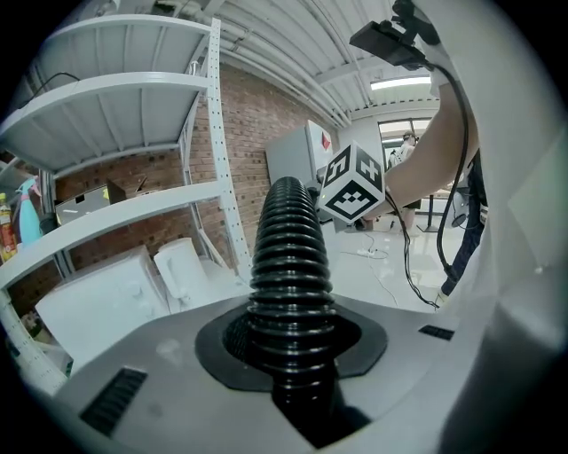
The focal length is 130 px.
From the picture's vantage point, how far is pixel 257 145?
132.3 cm

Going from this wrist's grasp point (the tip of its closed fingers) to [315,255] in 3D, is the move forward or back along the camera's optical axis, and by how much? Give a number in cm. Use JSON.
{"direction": "back", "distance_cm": 2.3}

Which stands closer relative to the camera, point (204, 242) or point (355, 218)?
point (355, 218)

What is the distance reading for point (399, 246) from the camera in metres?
1.629

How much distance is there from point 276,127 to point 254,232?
138.3cm

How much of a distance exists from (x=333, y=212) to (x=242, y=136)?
1.425 meters

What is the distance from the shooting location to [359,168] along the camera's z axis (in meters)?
0.142

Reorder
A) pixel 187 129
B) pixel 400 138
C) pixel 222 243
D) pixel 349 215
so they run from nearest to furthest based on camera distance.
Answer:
1. pixel 349 215
2. pixel 187 129
3. pixel 222 243
4. pixel 400 138

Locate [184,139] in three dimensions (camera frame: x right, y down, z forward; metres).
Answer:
(-0.712, -0.605, 0.689)

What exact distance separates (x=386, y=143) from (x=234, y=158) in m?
3.942

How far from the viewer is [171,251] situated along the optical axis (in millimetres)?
375

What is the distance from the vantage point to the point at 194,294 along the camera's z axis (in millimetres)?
432

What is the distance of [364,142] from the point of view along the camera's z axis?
2.977 meters

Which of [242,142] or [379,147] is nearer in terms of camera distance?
[242,142]

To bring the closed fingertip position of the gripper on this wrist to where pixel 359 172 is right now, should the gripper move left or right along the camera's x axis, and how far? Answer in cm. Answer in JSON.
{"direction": "right", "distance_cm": 7.7}

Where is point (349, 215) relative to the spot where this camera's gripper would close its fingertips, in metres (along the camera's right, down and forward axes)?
(0.083, -0.071, 0.079)

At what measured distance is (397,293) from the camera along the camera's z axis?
948mm

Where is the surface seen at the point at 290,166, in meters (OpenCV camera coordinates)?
(0.028, -0.584, 1.213)

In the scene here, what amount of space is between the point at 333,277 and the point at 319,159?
121.0cm

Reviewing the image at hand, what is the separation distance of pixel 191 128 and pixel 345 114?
12.470 ft

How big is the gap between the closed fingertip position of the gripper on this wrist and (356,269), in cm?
159.1

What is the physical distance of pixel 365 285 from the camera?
3.817 ft

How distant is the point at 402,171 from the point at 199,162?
1234mm

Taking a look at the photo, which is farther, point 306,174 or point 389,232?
point 389,232

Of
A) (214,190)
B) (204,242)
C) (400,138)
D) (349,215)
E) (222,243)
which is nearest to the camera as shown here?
(349,215)

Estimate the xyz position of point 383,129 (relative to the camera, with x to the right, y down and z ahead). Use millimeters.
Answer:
(2626, -2676, 2720)

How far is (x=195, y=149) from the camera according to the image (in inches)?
33.89
